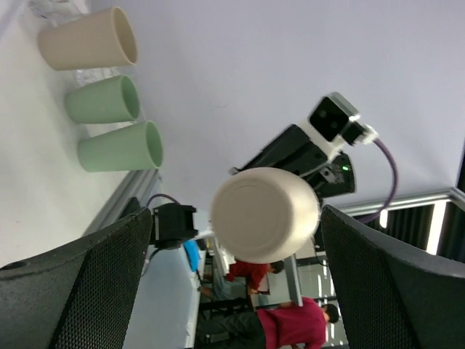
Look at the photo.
Question: How long is it, the mint green cup at (131, 148), in mm?
Answer: 143 millimeters.

Question: From end to end, how long is the beige cup at (99, 40), in mm?
Answer: 143 millimeters.

Question: The beige cup at (99, 40) from the mint green cup at (131, 148), distance, in mm?
Answer: 168 millimeters.

Question: Determine the physical width of the mint green cup at (131, 148). [mm]
Answer: 71 millimeters.

Question: Compute the depth of the beige cup at (99, 40) in camera coordinates. [mm]
Answer: 419 millimeters.

Question: distance from camera to the mint green cup at (131, 148), in mm?
Answer: 470 millimeters.

